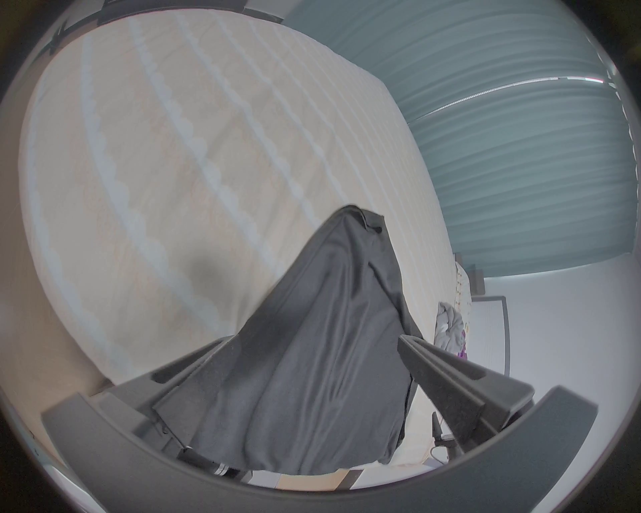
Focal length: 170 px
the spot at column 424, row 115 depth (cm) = 94.7
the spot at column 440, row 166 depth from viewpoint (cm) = 113.3
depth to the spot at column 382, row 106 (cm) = 55.7
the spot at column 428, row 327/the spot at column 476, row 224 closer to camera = spot at column 428, row 327
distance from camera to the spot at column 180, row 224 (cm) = 11.2
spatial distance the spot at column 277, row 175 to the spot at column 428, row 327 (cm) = 61.6
